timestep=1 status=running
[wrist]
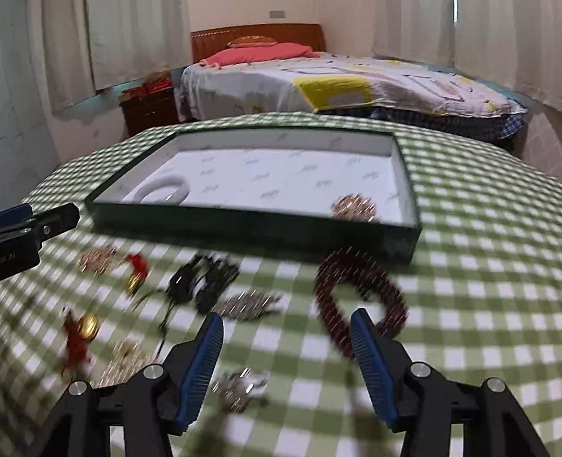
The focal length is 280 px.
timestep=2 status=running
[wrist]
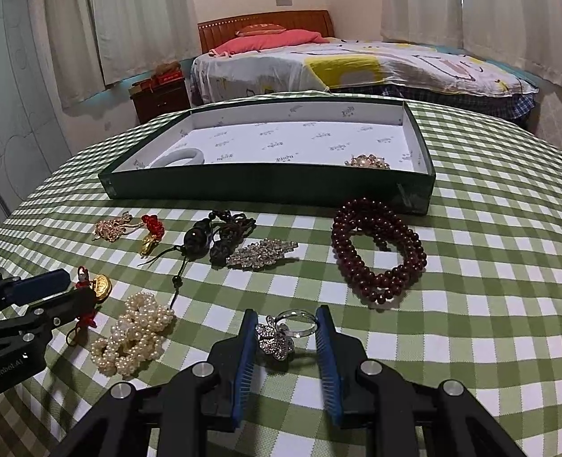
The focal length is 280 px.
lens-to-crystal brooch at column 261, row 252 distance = 16.7 centimeters.
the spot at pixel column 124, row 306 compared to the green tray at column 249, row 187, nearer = The spot at pixel column 124, row 306.
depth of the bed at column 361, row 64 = 58.1 centimeters.
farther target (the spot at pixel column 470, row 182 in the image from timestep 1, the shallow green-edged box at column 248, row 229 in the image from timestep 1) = The spot at pixel column 470, row 182 in the image from timestep 1.
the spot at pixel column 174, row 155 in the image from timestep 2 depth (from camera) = 31.6 centimeters.
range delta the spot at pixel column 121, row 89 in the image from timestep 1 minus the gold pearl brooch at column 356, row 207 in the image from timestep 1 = 168.8 centimeters.
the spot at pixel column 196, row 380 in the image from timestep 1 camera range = 7.4 centimeters.
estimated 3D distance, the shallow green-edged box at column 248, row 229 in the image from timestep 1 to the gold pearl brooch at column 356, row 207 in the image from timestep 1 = 9.1 centimeters.
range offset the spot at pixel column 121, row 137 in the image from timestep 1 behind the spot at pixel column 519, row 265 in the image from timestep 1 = 198.8 centimeters.
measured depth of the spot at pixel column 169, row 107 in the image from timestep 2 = 194.4 centimeters.
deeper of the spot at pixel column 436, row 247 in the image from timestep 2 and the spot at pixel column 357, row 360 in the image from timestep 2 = The spot at pixel column 436, row 247 in the image from timestep 2.
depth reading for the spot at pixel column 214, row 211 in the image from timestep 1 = 19.9 centimeters.
